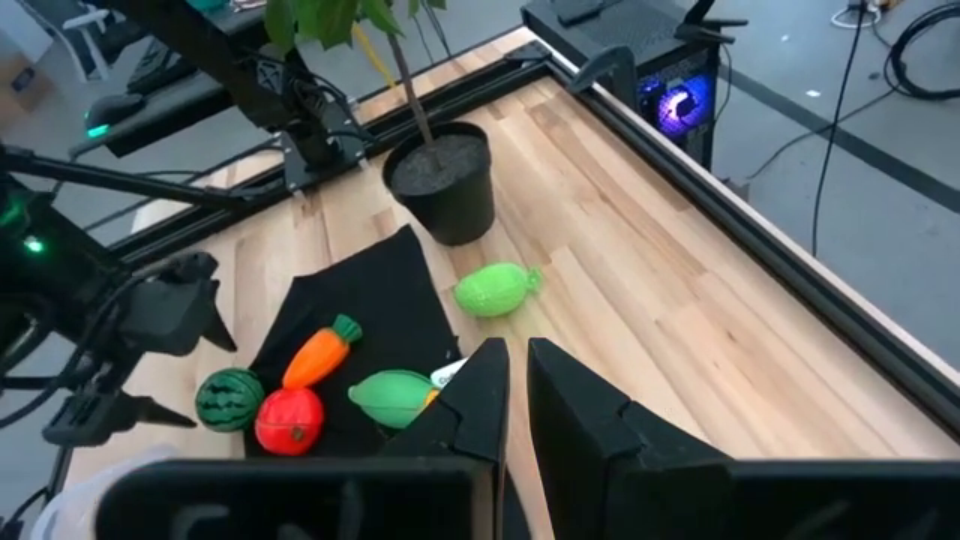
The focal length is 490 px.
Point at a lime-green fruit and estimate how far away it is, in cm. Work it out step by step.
Position in the image: (491, 291)
Edge pixels: (487, 265), (510, 311)
Size in pixels = sqrt((510 - 487)^2 + (311 - 265)^2) = 51 px
Real size: about 4.8 cm
Distance from the camera = focal length * real size / size in pixels = 490 * 4.8 / 51 = 46.1 cm
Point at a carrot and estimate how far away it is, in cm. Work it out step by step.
Position in the image: (324, 350)
Edge pixels: (307, 342), (334, 368)
Size in pixels = sqrt((334 - 307)^2 + (368 - 342)^2) = 37 px
Real size: about 3.7 cm
Distance from the camera = focal length * real size / size in pixels = 490 * 3.7 / 37 = 49.0 cm
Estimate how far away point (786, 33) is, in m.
2.016
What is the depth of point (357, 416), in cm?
44.9
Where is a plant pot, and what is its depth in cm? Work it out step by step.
Position in the image: (447, 195)
Edge pixels: (433, 145), (451, 244)
Size in pixels = sqrt((451 - 433)^2 + (244 - 145)^2) = 101 px
Real size: about 10.9 cm
Distance from the camera = focal length * real size / size in pixels = 490 * 10.9 / 101 = 52.9 cm
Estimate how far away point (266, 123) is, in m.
0.645
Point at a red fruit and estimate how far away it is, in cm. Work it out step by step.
Position in the image: (288, 425)
Edge pixels: (255, 422), (321, 422)
Size in pixels = 321 - 255 = 66 px
Real size: about 5.6 cm
Distance from the camera = focal length * real size / size in pixels = 490 * 5.6 / 66 = 41.6 cm
